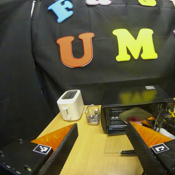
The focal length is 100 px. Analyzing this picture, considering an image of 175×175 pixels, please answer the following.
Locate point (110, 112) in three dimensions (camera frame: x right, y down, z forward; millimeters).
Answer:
(117, 152, 512)

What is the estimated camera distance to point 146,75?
2.258 ft

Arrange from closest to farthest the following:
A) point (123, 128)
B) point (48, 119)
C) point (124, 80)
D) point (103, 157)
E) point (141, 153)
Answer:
point (141, 153) < point (103, 157) < point (123, 128) < point (124, 80) < point (48, 119)

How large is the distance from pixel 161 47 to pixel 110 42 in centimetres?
42.7

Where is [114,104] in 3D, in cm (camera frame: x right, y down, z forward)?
(10.9, 8.3, 40.1)

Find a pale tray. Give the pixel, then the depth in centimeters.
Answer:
(134, 113), 49.1 centimeters

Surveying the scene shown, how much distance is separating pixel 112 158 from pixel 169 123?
0.272 m

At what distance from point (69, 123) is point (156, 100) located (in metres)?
0.505

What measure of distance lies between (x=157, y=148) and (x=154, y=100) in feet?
1.210

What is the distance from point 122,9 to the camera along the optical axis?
0.566m

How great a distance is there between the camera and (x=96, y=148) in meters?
0.386

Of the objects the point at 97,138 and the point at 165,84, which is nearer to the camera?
the point at 97,138

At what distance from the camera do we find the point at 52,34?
0.726 metres

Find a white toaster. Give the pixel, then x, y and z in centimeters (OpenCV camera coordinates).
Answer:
(70, 105), at (-9.9, 11.6, 57.2)

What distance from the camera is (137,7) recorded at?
1.731 ft

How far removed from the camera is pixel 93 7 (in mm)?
601

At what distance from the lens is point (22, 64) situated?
678 millimetres

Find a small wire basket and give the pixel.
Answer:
(93, 114)

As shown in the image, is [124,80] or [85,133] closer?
[85,133]

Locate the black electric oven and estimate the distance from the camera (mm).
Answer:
[135,95], 445 mm

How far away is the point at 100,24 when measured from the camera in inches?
25.65
